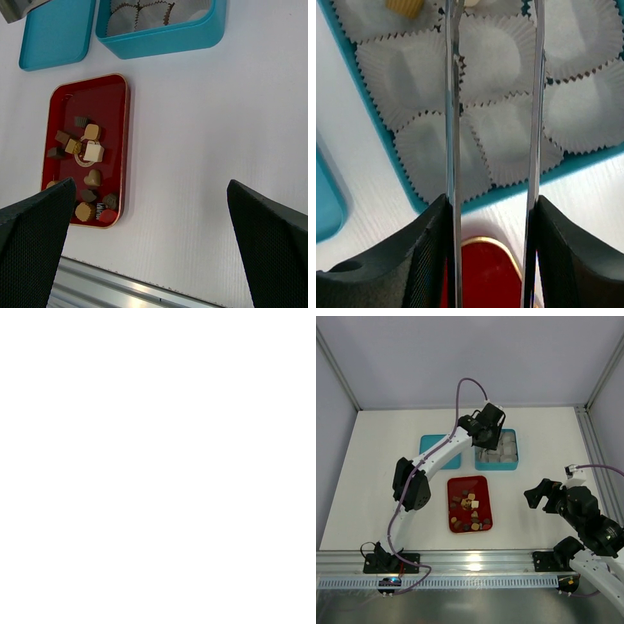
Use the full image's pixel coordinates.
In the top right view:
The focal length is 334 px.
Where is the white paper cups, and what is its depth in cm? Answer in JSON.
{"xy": [583, 17], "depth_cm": 24.8}
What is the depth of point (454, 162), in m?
0.261
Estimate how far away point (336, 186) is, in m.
0.273
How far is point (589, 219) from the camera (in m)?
0.301
